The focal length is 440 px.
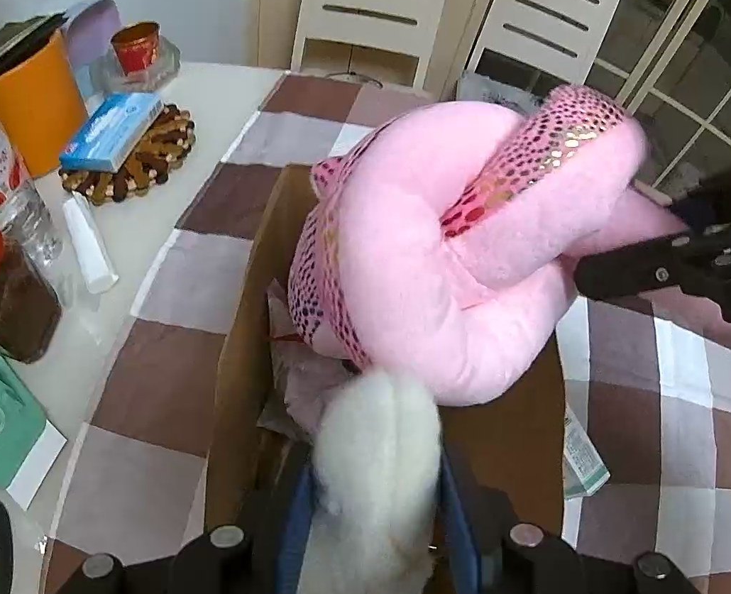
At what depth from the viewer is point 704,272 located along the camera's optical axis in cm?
10.1

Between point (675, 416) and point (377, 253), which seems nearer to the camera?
point (377, 253)

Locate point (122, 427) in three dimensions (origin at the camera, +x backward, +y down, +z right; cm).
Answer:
(-29.0, 9.7, -19.0)

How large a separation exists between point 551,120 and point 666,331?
0.446m

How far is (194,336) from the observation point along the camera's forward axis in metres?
0.338

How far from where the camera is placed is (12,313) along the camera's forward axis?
0.254 meters

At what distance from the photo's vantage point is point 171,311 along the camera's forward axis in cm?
34.5

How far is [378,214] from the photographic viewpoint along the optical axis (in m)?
0.109

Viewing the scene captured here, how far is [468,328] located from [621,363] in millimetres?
363

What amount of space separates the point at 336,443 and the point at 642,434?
39.8cm

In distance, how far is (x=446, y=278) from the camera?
0.119 meters

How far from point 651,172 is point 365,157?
2.002 m

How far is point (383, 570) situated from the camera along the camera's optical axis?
8.6 centimetres

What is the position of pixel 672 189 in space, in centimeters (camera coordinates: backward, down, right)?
(-159.4, -53.0, 138.8)

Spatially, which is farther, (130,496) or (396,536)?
(130,496)

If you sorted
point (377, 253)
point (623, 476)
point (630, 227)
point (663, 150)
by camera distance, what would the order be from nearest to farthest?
point (377, 253) → point (630, 227) → point (623, 476) → point (663, 150)

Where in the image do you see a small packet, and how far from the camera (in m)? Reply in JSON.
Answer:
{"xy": [583, 455], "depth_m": 0.292}

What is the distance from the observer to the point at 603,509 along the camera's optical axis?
0.315 metres
